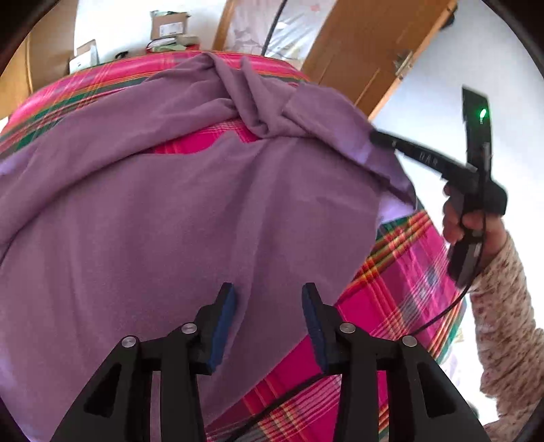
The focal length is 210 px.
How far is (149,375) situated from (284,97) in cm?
30.2

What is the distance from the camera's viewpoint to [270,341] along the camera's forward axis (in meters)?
0.123

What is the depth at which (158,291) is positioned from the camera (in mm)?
112

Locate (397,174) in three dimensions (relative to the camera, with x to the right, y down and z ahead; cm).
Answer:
(16.0, -7.5, 22.4)

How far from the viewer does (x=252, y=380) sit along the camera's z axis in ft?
0.352

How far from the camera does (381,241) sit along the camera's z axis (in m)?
0.209

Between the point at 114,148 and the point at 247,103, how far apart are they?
15.2 centimetres

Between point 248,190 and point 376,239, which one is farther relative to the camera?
point 376,239

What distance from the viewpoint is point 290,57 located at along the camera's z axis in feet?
4.385

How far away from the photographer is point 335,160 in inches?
9.06

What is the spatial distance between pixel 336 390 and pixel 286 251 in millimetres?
118

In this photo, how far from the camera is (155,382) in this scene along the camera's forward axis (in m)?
0.085

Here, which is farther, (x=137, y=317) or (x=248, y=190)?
(x=248, y=190)

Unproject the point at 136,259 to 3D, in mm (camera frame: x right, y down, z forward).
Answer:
(-86, 16, 113)

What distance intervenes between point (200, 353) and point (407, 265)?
9.18 inches

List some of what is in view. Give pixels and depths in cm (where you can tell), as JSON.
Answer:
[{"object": "pink plaid sheet", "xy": [401, 292], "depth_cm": 18.5}, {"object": "patterned sleeve", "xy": [503, 313]}]

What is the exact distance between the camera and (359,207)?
20.0 cm

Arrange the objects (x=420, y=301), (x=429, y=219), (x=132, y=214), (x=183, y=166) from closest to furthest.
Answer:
(x=132, y=214) → (x=183, y=166) → (x=420, y=301) → (x=429, y=219)
